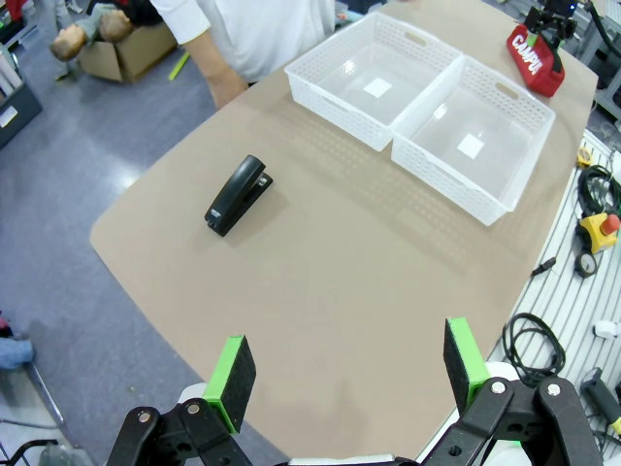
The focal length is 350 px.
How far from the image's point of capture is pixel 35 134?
1.862m

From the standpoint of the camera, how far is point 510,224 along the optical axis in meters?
0.513

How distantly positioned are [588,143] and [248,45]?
952 millimetres

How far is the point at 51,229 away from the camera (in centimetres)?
154.8

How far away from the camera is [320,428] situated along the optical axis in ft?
1.309

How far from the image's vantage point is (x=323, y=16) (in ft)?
2.511

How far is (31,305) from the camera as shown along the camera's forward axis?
137.2cm

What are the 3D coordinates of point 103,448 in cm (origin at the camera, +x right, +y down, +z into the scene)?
(-87.7, 88.1, 111.0)

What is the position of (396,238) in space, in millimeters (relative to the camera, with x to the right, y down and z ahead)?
(124, 0, 505)

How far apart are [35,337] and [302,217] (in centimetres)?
164.1

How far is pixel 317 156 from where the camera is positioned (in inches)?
22.23

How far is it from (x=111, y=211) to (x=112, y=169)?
142.3 cm

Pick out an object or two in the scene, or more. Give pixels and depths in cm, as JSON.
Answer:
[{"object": "stapler", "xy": [238, 194], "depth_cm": 48.3}, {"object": "red button", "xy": [612, 222], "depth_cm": 55.5}]

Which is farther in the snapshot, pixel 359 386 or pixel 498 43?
pixel 498 43

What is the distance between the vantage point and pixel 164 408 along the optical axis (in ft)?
3.940

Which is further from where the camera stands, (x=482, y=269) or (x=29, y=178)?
(x=29, y=178)

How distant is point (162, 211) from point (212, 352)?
23.9 centimetres

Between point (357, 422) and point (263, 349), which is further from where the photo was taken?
point (263, 349)
